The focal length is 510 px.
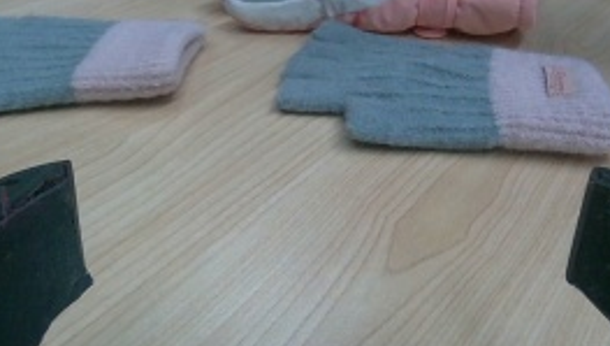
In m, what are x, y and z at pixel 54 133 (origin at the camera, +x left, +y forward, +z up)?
(0.116, 0.226, 0.018)

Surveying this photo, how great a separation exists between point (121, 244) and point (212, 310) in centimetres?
4.4

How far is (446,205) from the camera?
0.641 ft

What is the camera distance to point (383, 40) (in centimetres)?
28.6

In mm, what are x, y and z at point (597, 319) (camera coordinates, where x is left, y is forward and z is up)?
(-88, 157, -44)

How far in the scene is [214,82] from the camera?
0.27 metres

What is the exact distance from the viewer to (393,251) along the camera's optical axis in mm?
176

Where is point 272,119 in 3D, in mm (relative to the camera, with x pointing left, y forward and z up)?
(16, 239, 25)

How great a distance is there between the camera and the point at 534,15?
0.970ft

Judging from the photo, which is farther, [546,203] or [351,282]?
[546,203]

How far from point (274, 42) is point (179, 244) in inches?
6.77

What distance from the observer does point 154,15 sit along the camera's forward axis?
1.122ft

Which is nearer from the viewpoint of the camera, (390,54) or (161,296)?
(161,296)

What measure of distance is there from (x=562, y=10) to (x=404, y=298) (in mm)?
296

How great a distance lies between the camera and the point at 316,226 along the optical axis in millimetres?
184

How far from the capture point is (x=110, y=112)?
0.788 ft

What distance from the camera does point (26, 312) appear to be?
0.233 ft

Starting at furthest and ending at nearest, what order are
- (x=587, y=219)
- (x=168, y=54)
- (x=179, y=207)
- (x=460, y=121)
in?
(x=168, y=54), (x=460, y=121), (x=179, y=207), (x=587, y=219)

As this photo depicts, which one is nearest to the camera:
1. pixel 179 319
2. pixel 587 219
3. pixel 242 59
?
pixel 587 219

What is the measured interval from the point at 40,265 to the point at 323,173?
0.14 meters

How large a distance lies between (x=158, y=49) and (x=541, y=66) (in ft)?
0.63

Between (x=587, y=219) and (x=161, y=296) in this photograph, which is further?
(x=161, y=296)

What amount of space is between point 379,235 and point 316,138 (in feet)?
0.21
